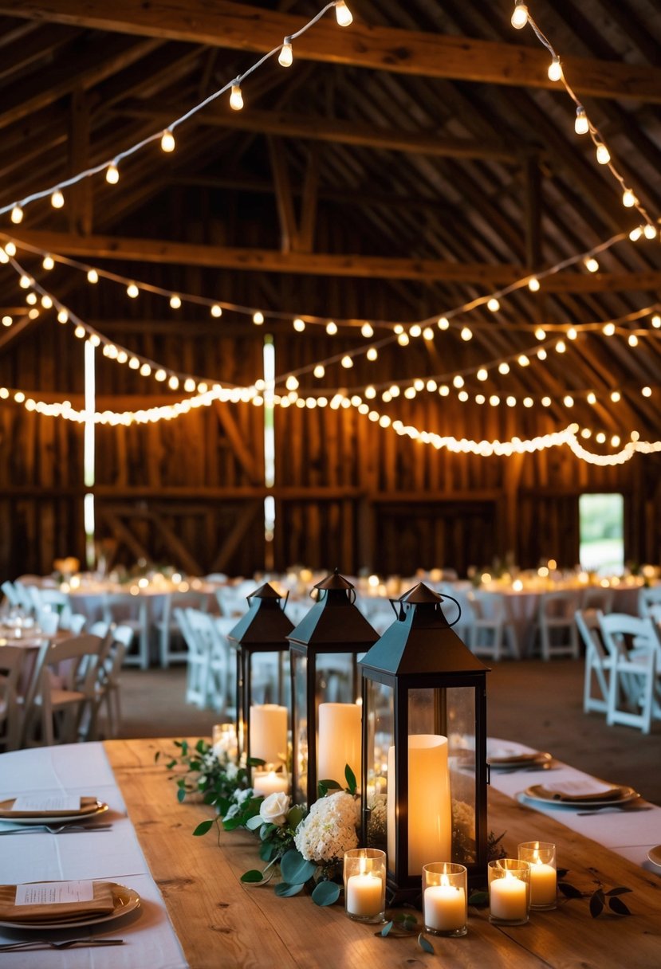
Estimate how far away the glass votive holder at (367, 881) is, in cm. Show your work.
Endpoints: (364, 848), (364, 922)
True span ≈ 13.5 cm
Span in the image = 922 - 848 = 74 px
Focal length ≈ 1060 px
Distance = focal length · true span / span in the image = 1060 · 13.5 / 74 = 193.4 cm
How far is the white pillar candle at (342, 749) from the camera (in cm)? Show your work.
Endpoints: (342, 703), (342, 787)
True span ≈ 19.1 cm
Span in the image = 787 - 703 = 84 px
Distance = focal length · true span / span in the image = 1060 · 19.1 / 84 = 241.0 cm
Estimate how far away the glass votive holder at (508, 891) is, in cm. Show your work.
Endpoints: (508, 858), (508, 925)
True span ≈ 12.0 cm
Span in the image = 925 - 858 = 67 px
Distance = focal length · true span / span in the image = 1060 · 12.0 / 67 = 189.9 cm
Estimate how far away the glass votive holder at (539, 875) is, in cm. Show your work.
Endpoints: (536, 841), (539, 910)
True span ≈ 13.0 cm
Span in the image = √((539 - 536)² + (910 - 841)²) = 69 px
Distance = focal length · true span / span in the image = 1060 · 13.0 / 69 = 199.7 cm
